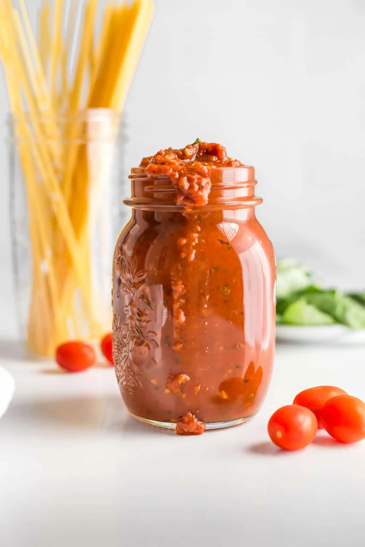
Compute the depth of the cherry tomato at (317,399) in camera coordinates. (Unit: centimeters) Answer in JSON.
Answer:
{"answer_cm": 53}
Depth reading at the glass mason jar at (193,304)? (Unit: centimeters) Answer in JSON.
Answer:
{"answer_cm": 50}
The spot at pixel (275,399) is how far from the camera? (Unit: centimeters) Answer in JSON.
Answer:
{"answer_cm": 58}
is the spot at pixel (140,3) further away than 30 cm from cam
Answer in JSON.
Answer:
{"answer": true}
The spot at pixel (235,353) is how far from the camera? (Unit: centimeters) Answer in JSON.
Answer:
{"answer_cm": 50}
What is the direct line distance between the glass mason jar at (193,304) and the cherry tomato at (317,399)? (Unit: centimeters) Answer in JSON.
Answer:
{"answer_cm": 8}
Under 20 cm from the camera, the spot at pixel (195,405)? Answer in JSON.
Answer:
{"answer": false}
Measure the straight-line distance from the spot at pixel (235,353) to the spot at pixel (140,3). (Unit: centimeters) Answer in JSON.
Answer:
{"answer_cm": 25}
